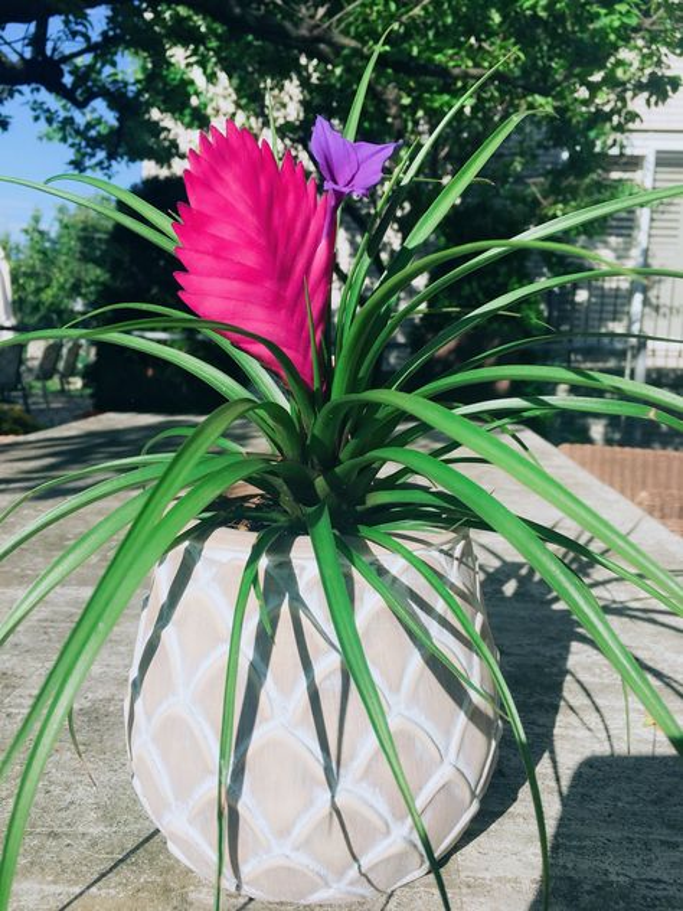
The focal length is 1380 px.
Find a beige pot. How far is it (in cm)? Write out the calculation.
Location: (307, 722)
Edge pixels: (137, 645), (480, 797)
Apparent span = √((480 - 137)² + (797 - 645)²) = 375 px
Physical span ≈ 14.6 cm
Distance = focal length · physical span / apparent span = 1380 · 14.6 / 375 = 53.7 cm
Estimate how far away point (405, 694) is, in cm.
53.2
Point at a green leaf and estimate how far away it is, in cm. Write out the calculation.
Location: (494, 673)
Edge pixels: (379, 529), (546, 907)
Apparent span = √((546 - 379)² + (907 - 529)²) = 413 px
Physical span ≈ 15.8 cm
Distance = focal length · physical span / apparent span = 1380 · 15.8 / 413 = 52.8 cm
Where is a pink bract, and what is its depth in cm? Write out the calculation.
Location: (255, 247)
Edge pixels: (226, 126), (310, 385)
Apparent span = √((310 - 226)² + (385 - 126)²) = 272 px
Physical span ≈ 10.4 cm
Distance = focal length · physical span / apparent span = 1380 · 10.4 / 272 = 52.8 cm
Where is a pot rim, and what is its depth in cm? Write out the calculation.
Location: (306, 545)
Edge pixels: (190, 539), (467, 539)
Apparent span = 467 - 190 = 277 px
Physical span ≈ 11.0 cm
Distance = focal length · physical span / apparent span = 1380 · 11.0 / 277 = 54.8 cm
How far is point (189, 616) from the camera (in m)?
0.542
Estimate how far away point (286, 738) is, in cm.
52.6
